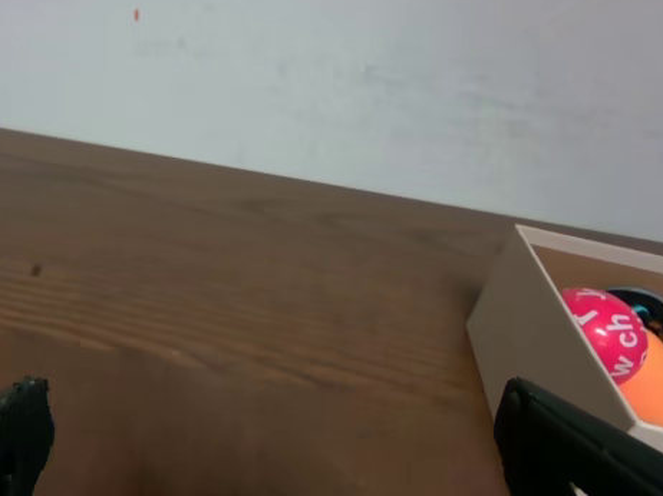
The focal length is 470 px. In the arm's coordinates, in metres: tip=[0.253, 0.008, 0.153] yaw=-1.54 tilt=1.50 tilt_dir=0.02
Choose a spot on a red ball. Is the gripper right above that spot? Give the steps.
Red ball: pixel (606, 318)
Going straight down, the gripper lands: below the image
Gap right in the image ≈ 0.212 m
Gap up in the image ≈ 0.146 m
Image right, in the arm's axes = (cos(yaw), sin(yaw)) = (cos(-1.54), sin(-1.54)) = (0.031, -1.000)
Image up, in the arm's axes = (-sin(yaw), cos(yaw)) = (1.000, 0.031)
Move = gap right × image right + gap up × image up = 0.212 × (0.031, -1.000) + 0.146 × (1.000, 0.031) = (0.153, -0.207) m
New position = tip + move = (0.253, 0.008) + (0.153, -0.207) = (0.406, -0.199) m
Distance to move = √(0.153² + (-0.207)²) = 0.257 m
Lined up (within 0.02 m)? 0.257 ≥ 0.02, so no
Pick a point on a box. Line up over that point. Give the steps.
Box: pixel (530, 344)
Going straight down, the gripper lands: below the image
Gap right in the image ≈ 0.184 m
Gap up in the image ≈ 0.154 m
Image right, in the arm's axes = (cos(yaw), sin(yaw)) = (cos(-1.54), sin(-1.54)) = (0.031, -1.000)
Image up, in the arm's axes = (-sin(yaw), cos(yaw)) = (1.000, 0.031)
Move = gap right × image right + gap up × image up = 0.184 × (0.031, -1.000) + 0.154 × (1.000, 0.031) = (0.160, -0.179) m
New position = tip + move = (0.253, 0.008) + (0.160, -0.179) = (0.413, -0.171) m
Distance to move = √(0.160² + (-0.179)²) = 0.240 m
Lined up already (within 0.02 m)? 0.240 ≥ 0.02, so no
